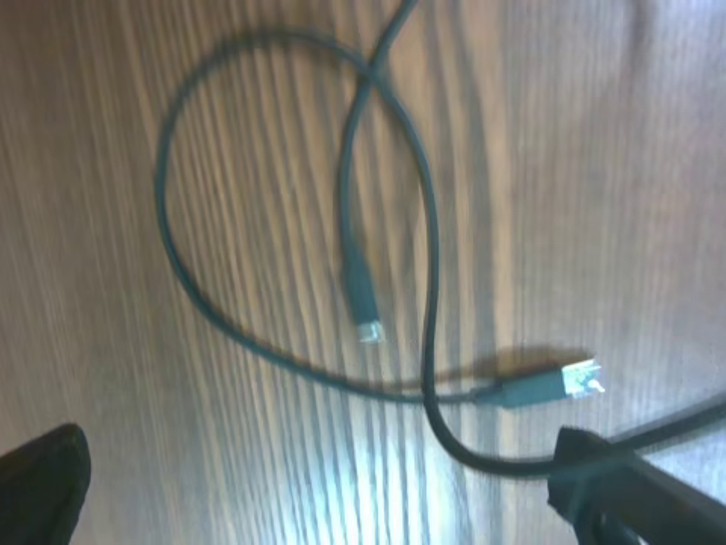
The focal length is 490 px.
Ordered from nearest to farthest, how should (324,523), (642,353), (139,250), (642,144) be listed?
(642,144) < (642,353) < (139,250) < (324,523)

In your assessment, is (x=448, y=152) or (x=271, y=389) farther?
(x=271, y=389)

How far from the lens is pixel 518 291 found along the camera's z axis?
198 mm

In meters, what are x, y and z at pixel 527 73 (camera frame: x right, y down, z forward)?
(0.057, -0.070, 0.176)

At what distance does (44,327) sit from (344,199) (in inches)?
6.82

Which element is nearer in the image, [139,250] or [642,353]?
[642,353]

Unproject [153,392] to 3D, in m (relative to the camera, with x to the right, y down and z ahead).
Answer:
(-0.106, 0.061, 0.241)

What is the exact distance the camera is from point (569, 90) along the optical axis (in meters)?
0.175

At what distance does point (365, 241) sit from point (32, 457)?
0.477 feet

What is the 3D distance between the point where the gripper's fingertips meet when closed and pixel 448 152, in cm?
12.9

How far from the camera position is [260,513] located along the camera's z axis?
0.825ft

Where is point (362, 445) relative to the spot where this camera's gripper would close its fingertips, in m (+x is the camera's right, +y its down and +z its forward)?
(0.006, 0.046, 0.135)

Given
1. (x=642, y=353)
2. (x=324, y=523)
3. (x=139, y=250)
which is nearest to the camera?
(x=642, y=353)

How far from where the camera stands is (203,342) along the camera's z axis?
22.8 cm

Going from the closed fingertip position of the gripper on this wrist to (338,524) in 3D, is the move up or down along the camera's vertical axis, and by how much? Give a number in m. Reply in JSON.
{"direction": "down", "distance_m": 0.092}

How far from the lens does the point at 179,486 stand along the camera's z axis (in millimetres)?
256

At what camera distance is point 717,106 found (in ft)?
0.559

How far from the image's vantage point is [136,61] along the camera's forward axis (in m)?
0.196

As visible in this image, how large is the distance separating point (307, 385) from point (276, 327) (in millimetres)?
31

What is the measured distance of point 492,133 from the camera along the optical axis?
0.183 meters

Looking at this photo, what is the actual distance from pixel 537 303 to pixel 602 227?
37 millimetres

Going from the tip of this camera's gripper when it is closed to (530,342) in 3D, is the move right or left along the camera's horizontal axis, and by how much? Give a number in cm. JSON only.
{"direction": "right", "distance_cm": 7.4}

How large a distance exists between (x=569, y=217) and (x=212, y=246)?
0.146 m

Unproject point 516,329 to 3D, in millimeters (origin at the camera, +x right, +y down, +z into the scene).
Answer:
(61, 23, 202)

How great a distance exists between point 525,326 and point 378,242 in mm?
68

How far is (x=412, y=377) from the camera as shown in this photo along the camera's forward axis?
21.6 cm
